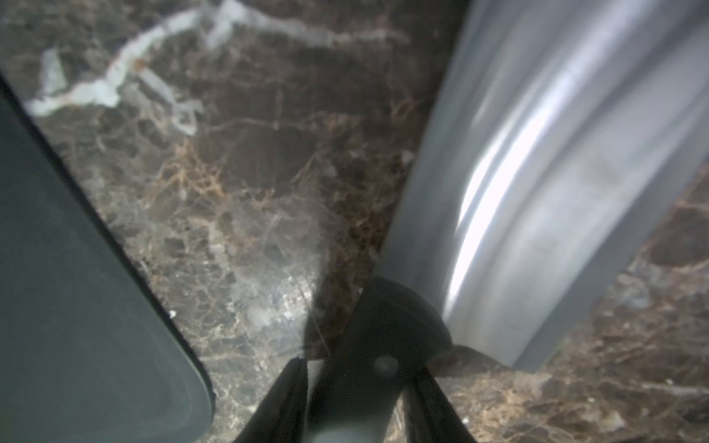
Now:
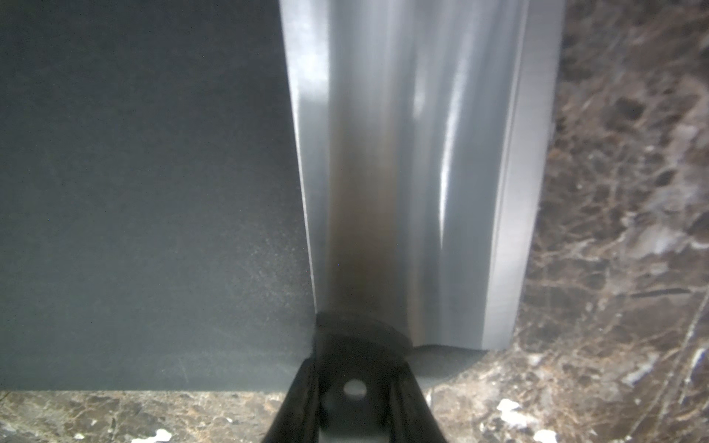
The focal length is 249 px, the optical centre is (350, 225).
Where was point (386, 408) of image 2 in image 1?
on the gripper
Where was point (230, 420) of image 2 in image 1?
out of view
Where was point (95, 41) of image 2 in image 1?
out of view
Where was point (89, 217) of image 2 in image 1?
out of view
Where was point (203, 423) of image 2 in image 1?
out of view
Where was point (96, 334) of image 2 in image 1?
out of view
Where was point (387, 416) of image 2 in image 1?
on the gripper
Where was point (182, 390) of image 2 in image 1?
out of view
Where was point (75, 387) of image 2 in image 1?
out of view
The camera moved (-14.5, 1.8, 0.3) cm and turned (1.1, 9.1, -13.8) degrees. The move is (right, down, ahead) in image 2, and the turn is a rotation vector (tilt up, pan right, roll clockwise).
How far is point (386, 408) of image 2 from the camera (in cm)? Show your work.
In image 1: it moves with the camera, so can't triangulate
Depth ≈ 7.6 cm
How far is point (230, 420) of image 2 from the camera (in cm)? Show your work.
In image 1: out of view, so can't triangulate
Depth ≈ 11.8 cm
